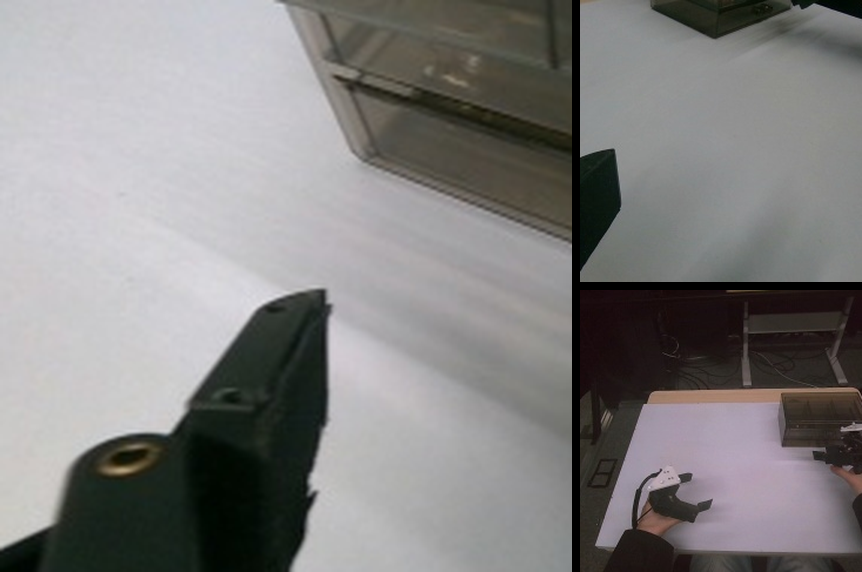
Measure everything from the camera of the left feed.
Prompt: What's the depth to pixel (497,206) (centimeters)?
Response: Around 17.3 cm

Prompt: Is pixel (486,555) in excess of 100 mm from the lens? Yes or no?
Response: Yes

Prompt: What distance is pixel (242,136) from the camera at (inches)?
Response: Around 9.2 in

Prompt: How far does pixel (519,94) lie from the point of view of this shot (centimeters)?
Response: Around 13.3 cm

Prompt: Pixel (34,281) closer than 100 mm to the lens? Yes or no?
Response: No

